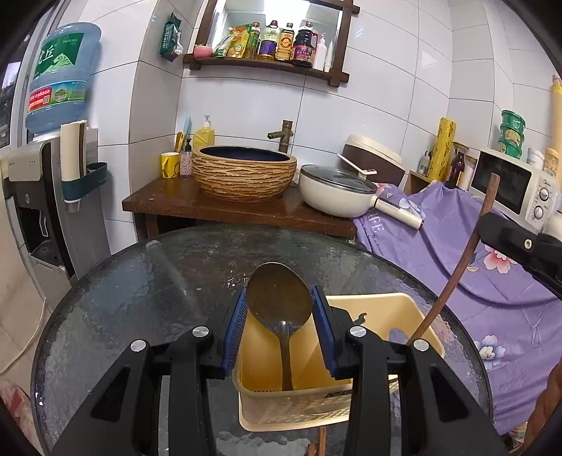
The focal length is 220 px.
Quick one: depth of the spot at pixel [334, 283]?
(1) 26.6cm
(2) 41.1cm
2
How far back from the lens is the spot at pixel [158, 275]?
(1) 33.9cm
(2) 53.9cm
1
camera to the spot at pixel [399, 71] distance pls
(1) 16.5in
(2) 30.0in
2
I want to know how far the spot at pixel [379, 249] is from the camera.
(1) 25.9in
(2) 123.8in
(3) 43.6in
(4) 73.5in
1
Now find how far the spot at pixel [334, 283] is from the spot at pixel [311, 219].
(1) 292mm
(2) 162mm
1
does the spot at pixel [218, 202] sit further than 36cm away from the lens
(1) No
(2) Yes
2
